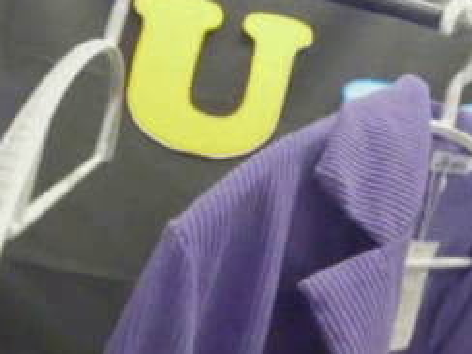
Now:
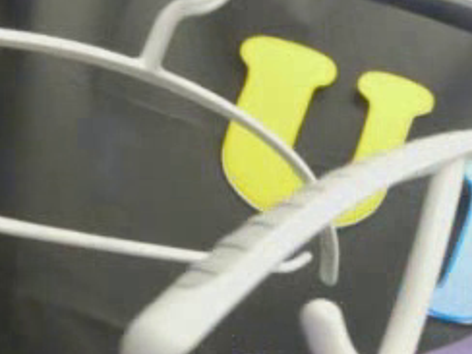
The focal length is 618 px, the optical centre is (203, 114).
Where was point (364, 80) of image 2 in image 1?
[249, 21]
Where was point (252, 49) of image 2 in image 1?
[146, 1]
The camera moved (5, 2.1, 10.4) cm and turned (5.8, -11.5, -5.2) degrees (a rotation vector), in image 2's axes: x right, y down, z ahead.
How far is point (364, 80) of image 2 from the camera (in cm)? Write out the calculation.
Match in image 1: (249, 21)
Lens distortion: too large to triangulate
Depth by eye: about 101.9 cm
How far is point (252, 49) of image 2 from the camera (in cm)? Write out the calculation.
Match in image 1: (146, 1)
Lens distortion: too large to triangulate
Depth by eye: about 104.9 cm
